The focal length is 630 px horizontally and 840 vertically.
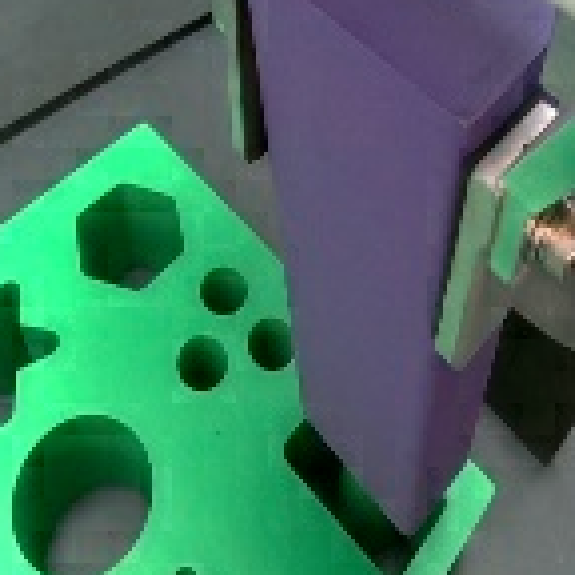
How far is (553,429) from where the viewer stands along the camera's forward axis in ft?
0.989

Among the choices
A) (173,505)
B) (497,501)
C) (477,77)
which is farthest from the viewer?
(497,501)

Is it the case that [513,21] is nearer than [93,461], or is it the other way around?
[513,21]

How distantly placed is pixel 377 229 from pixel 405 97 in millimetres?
32

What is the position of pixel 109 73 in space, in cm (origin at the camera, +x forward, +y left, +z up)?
(43.1, 11.8, 10.6)

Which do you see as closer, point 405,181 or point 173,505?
point 405,181

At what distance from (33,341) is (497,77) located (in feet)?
0.768

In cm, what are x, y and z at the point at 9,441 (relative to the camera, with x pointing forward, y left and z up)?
(25.1, 11.0, -4.6)

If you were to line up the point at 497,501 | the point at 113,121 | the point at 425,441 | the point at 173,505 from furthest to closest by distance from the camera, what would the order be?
the point at 113,121 → the point at 497,501 → the point at 173,505 → the point at 425,441

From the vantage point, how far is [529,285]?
36.3cm

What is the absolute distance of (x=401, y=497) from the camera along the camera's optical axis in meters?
0.203

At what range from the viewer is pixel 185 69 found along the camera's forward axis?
445 mm

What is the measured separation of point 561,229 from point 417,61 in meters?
0.034

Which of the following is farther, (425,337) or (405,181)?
(425,337)

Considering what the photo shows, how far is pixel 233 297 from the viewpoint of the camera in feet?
1.023

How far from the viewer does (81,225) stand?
12.33 inches

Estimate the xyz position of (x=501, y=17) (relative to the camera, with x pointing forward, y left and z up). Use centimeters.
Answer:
(11.6, -4.0, 3.7)

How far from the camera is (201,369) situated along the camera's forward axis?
293 mm

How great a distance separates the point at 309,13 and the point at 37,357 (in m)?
0.213

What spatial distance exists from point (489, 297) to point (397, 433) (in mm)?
57

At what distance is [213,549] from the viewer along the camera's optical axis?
9.24 inches

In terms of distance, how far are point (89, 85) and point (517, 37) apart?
36.2 centimetres

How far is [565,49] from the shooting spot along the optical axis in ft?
0.298
